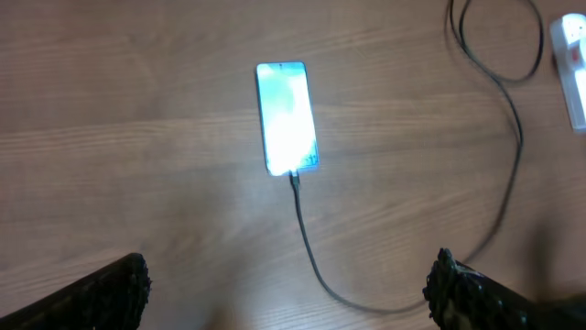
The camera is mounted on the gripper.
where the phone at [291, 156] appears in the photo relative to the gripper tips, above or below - above
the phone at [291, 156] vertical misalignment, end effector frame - 0.105 m down
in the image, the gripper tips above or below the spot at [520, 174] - below
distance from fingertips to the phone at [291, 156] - 0.338 m
